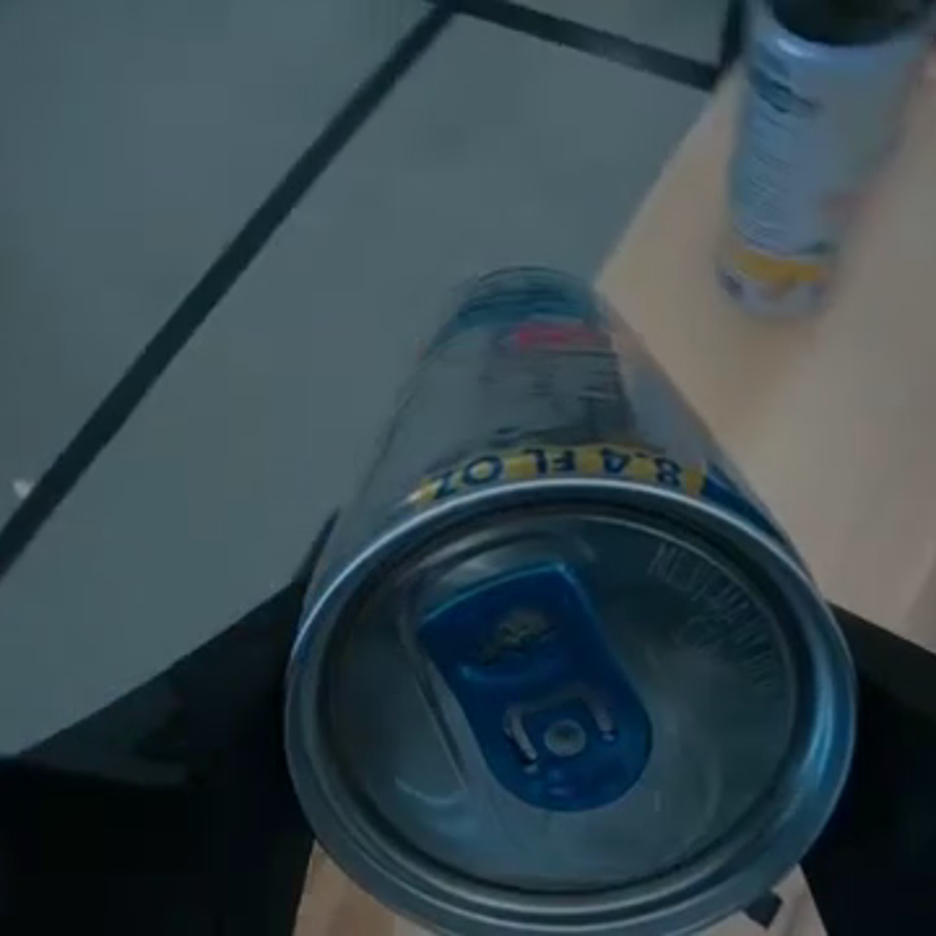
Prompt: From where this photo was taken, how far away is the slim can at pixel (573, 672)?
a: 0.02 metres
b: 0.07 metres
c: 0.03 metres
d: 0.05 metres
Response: b

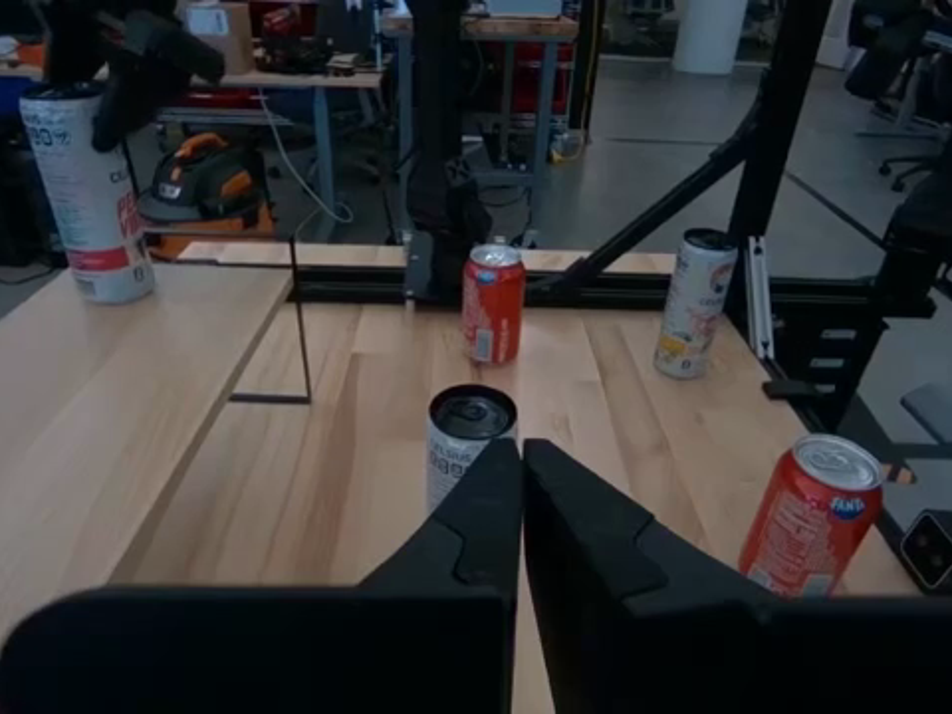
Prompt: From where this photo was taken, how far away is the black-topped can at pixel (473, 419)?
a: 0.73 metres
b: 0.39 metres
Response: b

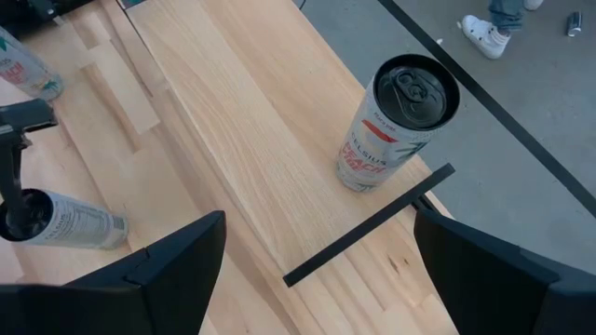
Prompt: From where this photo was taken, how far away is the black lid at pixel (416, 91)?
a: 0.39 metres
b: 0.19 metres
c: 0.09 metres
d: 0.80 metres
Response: b

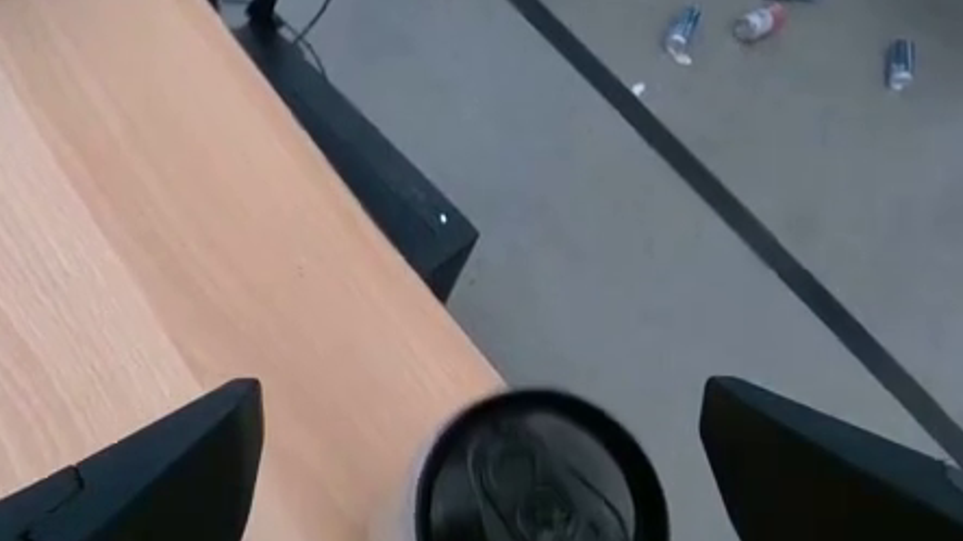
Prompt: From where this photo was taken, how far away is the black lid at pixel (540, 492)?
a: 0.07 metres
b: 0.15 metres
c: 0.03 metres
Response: b

